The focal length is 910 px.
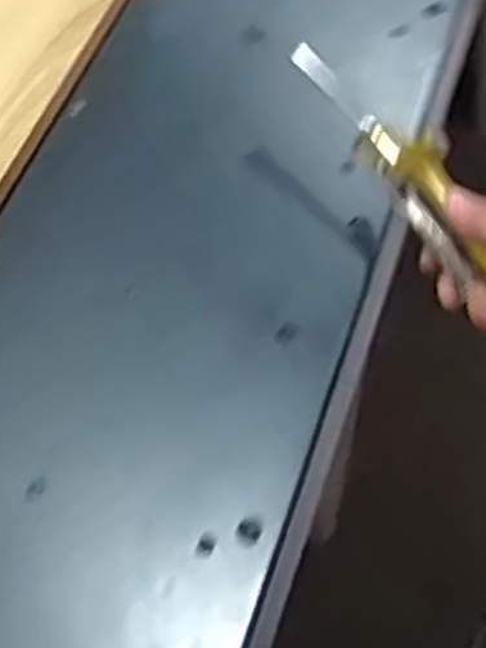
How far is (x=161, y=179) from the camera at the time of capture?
61.9 centimetres

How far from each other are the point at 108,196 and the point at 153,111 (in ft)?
0.233

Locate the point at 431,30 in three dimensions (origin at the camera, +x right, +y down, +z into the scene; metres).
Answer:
(0.140, -0.219, 0.647)

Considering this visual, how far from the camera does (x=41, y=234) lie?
62.1cm

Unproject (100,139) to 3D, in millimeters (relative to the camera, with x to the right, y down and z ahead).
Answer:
(-99, -131, 640)

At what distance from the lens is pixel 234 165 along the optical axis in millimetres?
608

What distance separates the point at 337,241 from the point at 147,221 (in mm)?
131

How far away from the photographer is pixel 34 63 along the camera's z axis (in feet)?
2.125

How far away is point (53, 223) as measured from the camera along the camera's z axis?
24.47 inches

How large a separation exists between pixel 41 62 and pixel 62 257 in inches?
5.84

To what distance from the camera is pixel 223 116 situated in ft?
2.072

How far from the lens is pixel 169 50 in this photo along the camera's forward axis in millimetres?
653

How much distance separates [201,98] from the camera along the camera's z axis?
63.6 centimetres

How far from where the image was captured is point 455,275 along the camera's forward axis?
0.519 m

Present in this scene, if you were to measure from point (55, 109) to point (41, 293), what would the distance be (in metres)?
0.139

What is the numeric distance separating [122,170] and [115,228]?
0.043 meters

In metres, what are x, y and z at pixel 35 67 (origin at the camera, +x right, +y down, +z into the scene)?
(-0.147, -0.183, 0.648)
